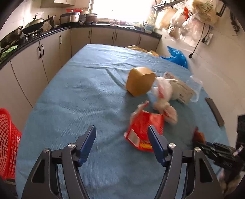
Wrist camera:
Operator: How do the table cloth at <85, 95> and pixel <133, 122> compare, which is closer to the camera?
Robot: Closer: pixel <133, 122>
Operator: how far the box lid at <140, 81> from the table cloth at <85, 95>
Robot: 4.7 inches
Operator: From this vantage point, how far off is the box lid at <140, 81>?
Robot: Looks like 7.5 inches.
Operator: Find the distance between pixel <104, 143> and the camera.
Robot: 5.3 inches or so.
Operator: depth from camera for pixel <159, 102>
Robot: Roughly 7.5 inches.
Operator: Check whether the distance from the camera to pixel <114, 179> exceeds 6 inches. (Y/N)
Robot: N.
